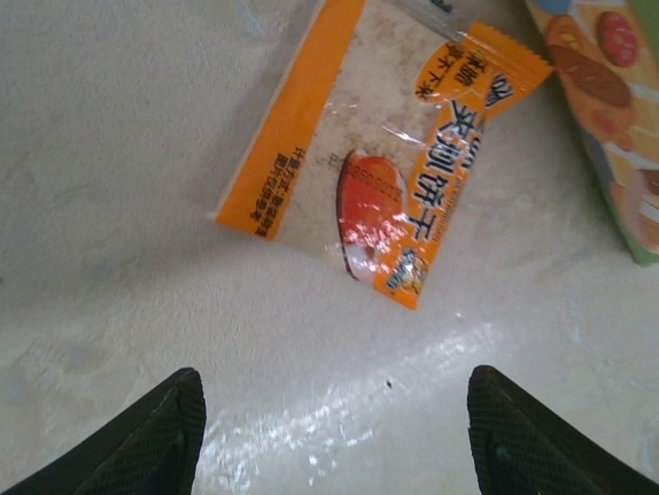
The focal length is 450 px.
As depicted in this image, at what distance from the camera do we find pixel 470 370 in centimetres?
17.8

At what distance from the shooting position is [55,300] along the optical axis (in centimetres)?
13.4

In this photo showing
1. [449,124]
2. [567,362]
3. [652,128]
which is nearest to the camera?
[652,128]

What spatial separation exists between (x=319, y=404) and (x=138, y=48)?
13.2cm

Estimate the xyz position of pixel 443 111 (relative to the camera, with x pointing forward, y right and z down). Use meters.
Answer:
(0.143, 0.037, -0.044)

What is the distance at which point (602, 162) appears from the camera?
5.87 inches

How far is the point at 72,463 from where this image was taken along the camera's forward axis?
0.060m

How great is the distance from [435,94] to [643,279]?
5.34 inches

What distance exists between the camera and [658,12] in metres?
0.099

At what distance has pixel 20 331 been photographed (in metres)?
0.133

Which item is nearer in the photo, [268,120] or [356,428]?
[268,120]

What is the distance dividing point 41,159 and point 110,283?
1.63 inches

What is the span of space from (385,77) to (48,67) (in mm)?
99

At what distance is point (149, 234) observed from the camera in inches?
5.49

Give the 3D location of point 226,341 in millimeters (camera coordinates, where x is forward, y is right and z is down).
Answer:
(150, -34, 31)

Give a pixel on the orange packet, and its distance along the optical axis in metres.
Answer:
[381,180], 0.143 metres

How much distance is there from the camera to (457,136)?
0.147 m

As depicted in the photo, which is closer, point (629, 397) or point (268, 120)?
point (268, 120)
